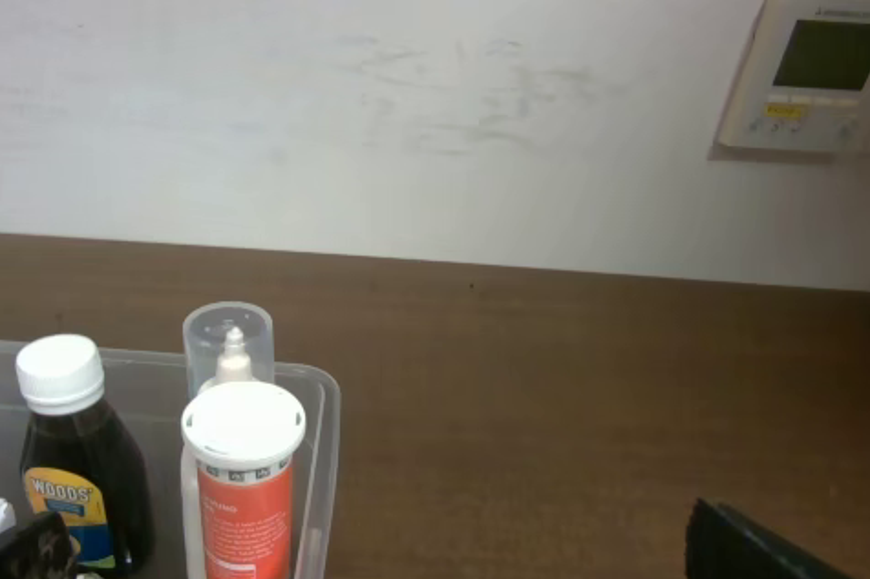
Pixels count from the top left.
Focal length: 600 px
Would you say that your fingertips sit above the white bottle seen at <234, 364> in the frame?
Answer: no
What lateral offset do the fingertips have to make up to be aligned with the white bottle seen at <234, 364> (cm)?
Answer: left by 3.9 cm
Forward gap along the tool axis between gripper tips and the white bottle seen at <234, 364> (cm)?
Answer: 9.5 cm
